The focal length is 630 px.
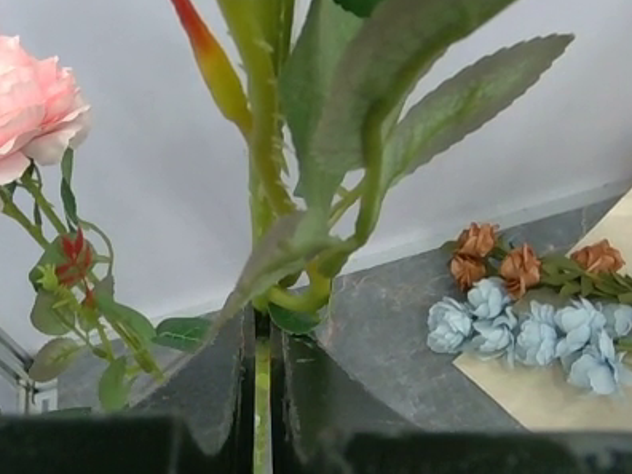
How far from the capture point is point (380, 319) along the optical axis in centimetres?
74.0

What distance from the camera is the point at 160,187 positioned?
638 millimetres

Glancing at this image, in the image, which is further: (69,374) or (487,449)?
(69,374)

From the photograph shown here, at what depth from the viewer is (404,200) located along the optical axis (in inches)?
29.62

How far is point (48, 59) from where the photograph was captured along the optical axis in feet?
0.784

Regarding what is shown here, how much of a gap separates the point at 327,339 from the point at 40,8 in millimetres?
459

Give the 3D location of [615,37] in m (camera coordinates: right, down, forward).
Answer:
(0.301, -0.202, 0.644)

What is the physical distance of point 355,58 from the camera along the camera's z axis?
0.080 meters

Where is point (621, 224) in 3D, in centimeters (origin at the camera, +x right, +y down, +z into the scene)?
(36.0, -1.6, 76.1)

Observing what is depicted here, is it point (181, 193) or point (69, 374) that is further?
point (69, 374)

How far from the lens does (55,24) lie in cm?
48.1

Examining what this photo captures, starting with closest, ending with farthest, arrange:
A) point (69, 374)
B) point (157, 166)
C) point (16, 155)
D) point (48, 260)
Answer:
1. point (16, 155)
2. point (48, 260)
3. point (157, 166)
4. point (69, 374)

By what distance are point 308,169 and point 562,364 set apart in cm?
64.3

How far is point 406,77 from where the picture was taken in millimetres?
83

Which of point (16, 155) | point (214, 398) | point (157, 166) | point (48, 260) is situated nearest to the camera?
point (214, 398)

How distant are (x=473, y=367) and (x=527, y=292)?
9.9 cm

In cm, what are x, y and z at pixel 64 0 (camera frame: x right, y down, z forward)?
(-19.6, -18.4, 46.9)

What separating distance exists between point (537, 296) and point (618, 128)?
239 mm

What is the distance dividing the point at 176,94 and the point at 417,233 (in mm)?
369

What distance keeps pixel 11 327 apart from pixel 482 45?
63.0cm

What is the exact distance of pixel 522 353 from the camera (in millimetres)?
653

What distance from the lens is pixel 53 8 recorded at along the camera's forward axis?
0.471 metres

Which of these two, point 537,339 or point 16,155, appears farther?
point 537,339
